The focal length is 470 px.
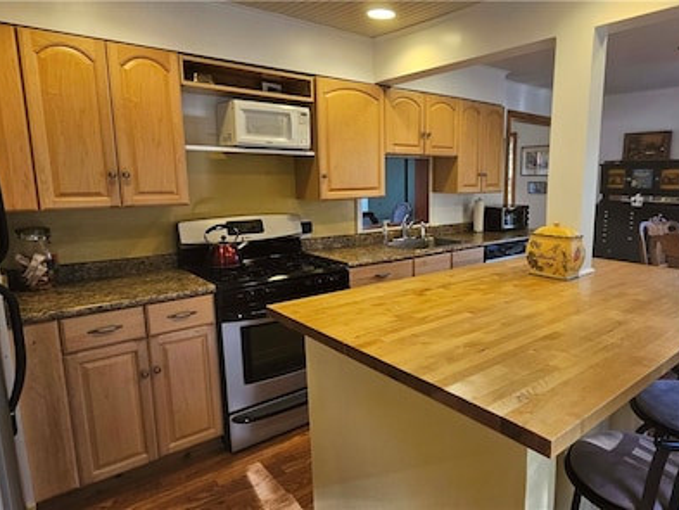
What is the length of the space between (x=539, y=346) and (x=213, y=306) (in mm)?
1650

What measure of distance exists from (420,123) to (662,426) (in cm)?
259

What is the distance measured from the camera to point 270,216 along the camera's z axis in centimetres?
303

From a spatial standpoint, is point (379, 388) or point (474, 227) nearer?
point (379, 388)

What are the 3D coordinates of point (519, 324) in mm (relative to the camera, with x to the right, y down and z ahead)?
(517, 199, 1268)

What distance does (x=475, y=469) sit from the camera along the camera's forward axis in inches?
41.2

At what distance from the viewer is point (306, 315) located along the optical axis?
4.82 feet

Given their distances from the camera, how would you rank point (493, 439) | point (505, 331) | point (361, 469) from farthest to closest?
point (361, 469)
point (505, 331)
point (493, 439)

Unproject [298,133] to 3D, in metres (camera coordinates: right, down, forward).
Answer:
(-0.21, -0.70, 2.78)

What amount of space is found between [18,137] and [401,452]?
2.03 meters

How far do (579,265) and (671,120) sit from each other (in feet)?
11.8

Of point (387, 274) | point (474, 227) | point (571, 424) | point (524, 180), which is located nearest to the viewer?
point (571, 424)

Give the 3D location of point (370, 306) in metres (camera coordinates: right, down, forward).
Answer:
(0.11, 0.17, 1.53)

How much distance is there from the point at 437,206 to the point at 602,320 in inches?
105

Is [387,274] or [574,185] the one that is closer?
[574,185]

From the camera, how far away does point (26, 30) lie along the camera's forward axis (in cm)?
219

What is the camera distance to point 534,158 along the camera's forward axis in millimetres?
5788

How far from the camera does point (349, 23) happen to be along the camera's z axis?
278 centimetres

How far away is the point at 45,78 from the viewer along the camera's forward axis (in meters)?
2.24

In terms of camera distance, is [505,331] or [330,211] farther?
[330,211]

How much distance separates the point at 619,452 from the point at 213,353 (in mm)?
1830

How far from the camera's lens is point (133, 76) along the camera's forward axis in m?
2.41

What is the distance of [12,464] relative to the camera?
156 cm
